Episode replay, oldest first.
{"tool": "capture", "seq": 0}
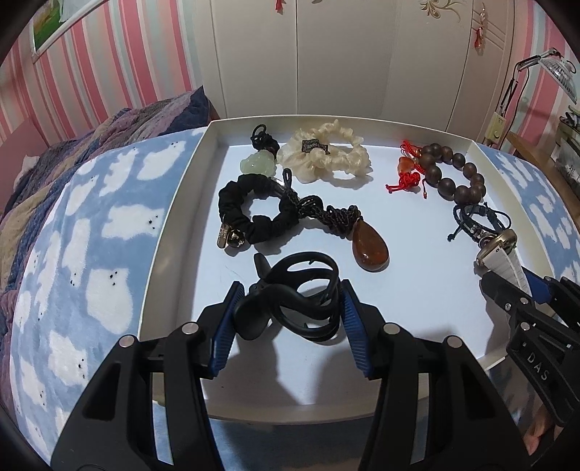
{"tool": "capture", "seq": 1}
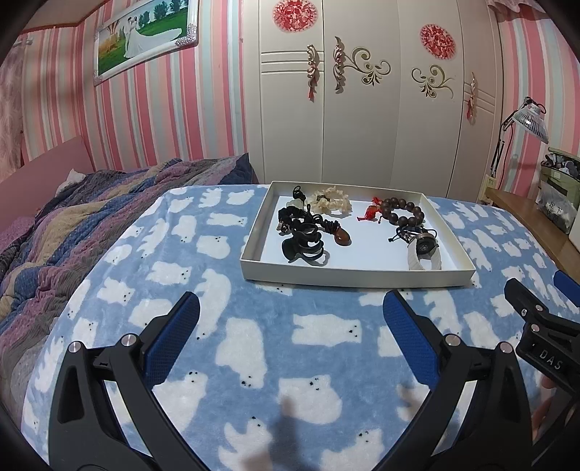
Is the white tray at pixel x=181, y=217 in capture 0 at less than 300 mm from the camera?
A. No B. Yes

B. Yes

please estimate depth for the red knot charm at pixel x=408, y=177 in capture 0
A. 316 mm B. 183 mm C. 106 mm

B. 183 mm

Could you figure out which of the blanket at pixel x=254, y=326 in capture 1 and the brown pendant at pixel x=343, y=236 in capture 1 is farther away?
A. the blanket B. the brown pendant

B. the brown pendant

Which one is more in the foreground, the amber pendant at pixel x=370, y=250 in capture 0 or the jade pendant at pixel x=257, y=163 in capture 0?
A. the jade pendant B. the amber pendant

B. the amber pendant

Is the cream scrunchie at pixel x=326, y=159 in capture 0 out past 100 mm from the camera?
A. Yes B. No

A. Yes

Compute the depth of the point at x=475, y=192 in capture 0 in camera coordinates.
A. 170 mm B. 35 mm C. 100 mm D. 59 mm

A. 170 mm

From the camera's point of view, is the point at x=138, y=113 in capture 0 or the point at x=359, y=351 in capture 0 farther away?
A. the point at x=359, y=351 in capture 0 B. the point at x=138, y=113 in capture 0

B. the point at x=138, y=113 in capture 0

